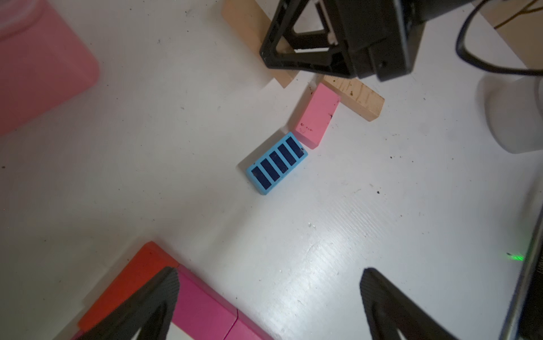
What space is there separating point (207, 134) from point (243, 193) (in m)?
0.061

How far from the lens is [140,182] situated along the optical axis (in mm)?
156

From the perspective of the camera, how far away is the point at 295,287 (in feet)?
0.561

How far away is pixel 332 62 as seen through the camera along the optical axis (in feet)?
0.452

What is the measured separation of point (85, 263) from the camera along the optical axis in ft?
0.457

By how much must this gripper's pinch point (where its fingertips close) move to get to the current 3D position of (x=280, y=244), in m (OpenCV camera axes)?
(0.009, 0.014, 0.079)

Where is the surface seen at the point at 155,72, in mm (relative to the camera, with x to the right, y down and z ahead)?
(-105, -82, 172)

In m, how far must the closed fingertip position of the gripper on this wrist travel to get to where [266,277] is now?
0.081

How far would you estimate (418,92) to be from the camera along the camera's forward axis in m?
0.243

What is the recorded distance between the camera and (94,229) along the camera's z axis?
0.144m

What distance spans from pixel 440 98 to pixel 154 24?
34.4 cm

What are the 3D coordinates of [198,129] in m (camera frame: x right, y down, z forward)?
(-0.066, -0.034, 0.173)

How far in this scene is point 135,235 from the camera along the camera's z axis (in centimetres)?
14.9

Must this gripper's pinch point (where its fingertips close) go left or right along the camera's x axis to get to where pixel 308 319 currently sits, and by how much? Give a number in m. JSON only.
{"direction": "right", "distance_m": 0.034}

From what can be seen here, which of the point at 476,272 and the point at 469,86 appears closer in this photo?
the point at 476,272

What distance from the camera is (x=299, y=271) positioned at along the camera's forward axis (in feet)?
0.571

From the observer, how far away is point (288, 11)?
13.7cm

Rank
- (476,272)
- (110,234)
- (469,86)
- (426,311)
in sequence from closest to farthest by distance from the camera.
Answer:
(110,234), (426,311), (476,272), (469,86)

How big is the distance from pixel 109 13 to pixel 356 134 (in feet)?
0.863

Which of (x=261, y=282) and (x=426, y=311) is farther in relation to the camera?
(x=426, y=311)

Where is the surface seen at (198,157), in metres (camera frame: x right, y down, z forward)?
(-0.064, -0.009, 0.169)

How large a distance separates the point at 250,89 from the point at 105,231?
16.7cm

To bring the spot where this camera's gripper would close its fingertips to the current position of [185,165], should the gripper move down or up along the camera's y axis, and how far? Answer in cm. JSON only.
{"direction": "up", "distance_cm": 5.4}

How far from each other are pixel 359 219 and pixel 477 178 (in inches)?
7.29

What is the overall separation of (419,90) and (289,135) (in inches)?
7.75

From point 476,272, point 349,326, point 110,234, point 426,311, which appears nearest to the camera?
point 110,234

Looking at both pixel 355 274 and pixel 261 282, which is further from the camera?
pixel 355 274
